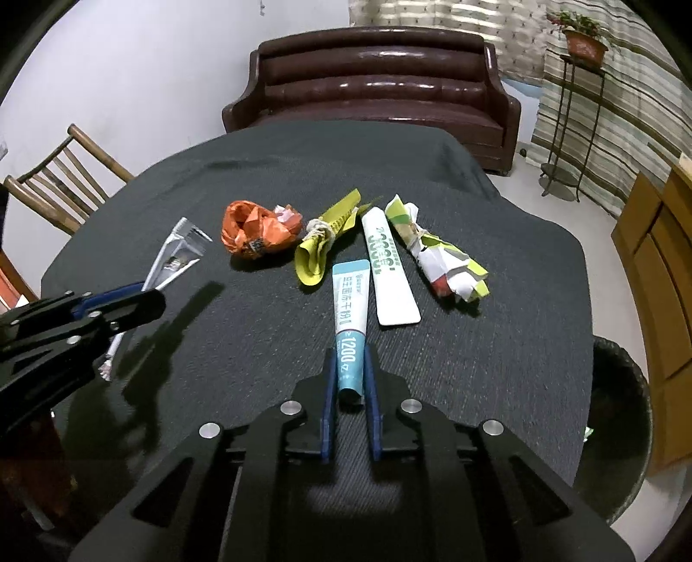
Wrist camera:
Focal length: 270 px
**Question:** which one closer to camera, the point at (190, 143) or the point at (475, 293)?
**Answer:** The point at (475, 293).

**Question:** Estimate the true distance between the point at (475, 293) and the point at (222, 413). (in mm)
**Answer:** 150 millimetres.

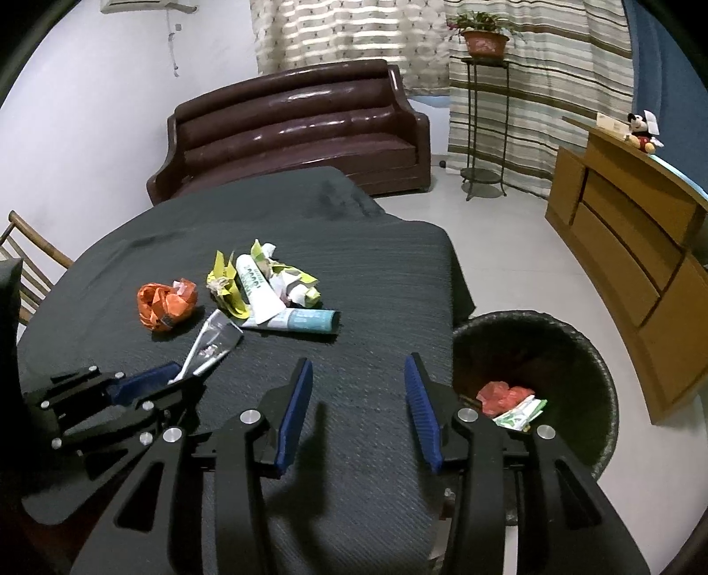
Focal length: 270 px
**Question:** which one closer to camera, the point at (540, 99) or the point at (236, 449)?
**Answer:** The point at (236, 449).

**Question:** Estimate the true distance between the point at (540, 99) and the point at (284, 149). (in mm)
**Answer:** 1793 millimetres.

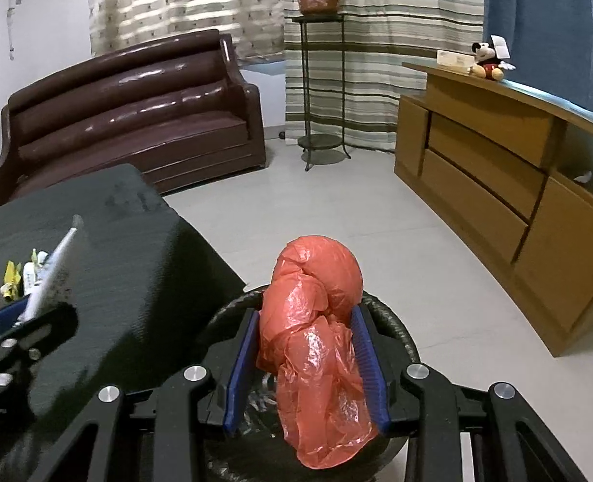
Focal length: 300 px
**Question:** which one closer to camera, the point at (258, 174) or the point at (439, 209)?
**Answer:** The point at (439, 209).

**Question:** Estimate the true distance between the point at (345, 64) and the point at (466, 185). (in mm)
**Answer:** 1183 millimetres.

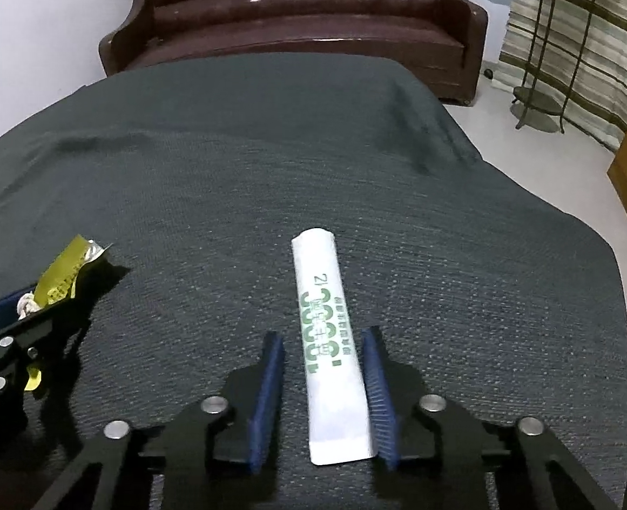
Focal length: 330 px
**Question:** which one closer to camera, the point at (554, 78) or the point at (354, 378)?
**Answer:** The point at (354, 378).

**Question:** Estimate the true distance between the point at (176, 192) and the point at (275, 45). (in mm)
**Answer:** 1374 millimetres.

